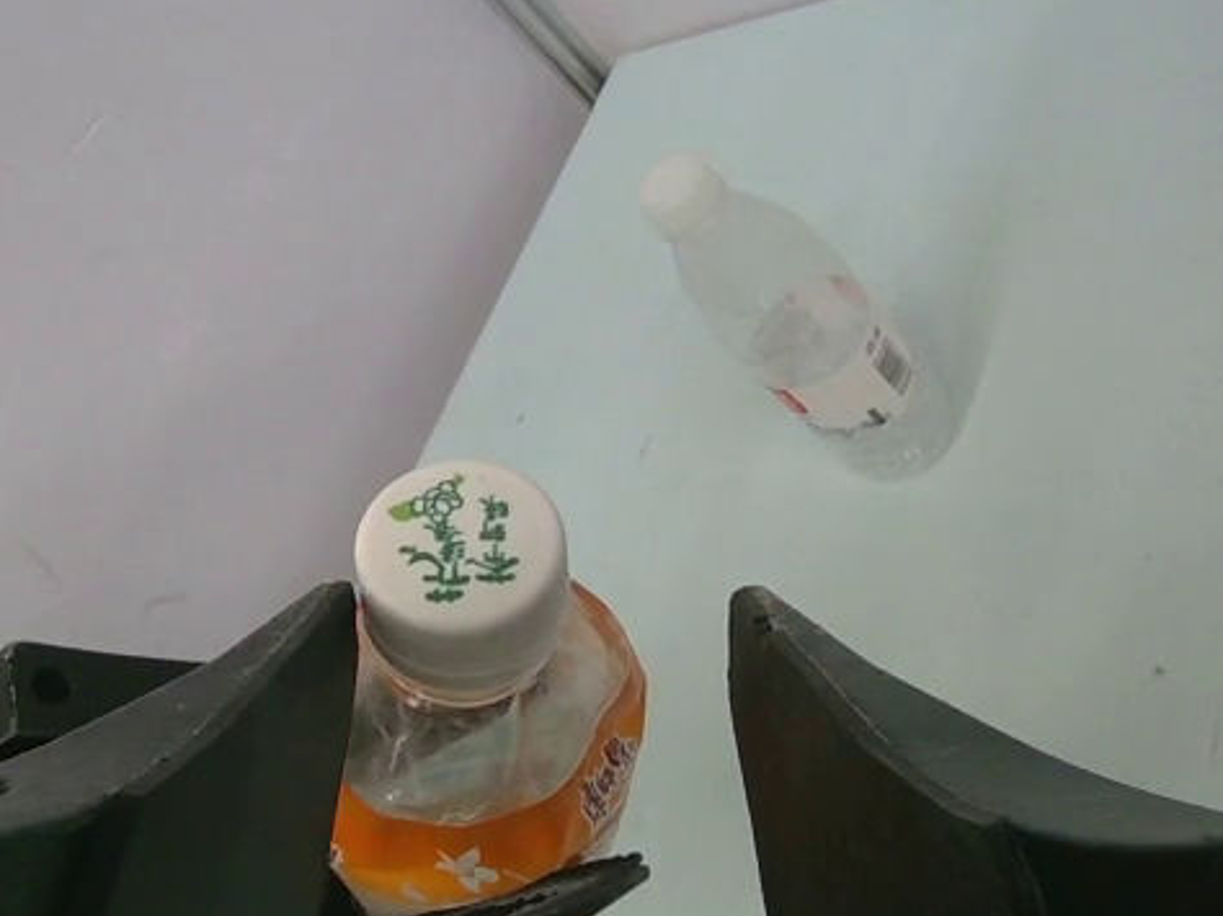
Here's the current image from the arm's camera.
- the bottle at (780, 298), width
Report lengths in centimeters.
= 6.1
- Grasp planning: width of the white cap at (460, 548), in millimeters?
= 30
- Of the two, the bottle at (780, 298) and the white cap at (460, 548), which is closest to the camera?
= white cap
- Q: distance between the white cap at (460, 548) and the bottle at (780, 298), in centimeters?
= 32.2
